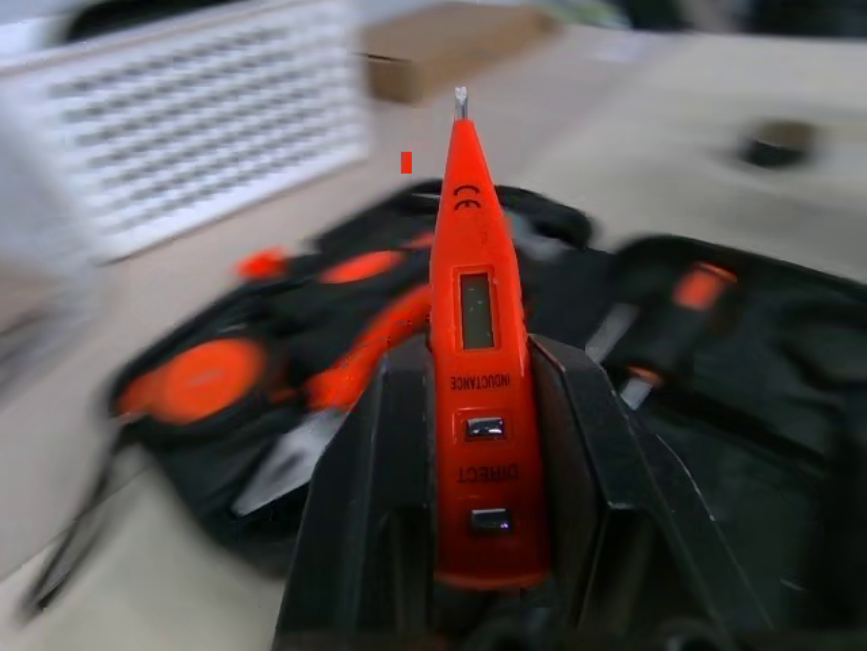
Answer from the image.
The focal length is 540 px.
**If I'm looking through this camera, how far away is the orange-and-black-handled screwdriver located at column 492, row 528 (metres)? No need to be exact.**
0.07 m

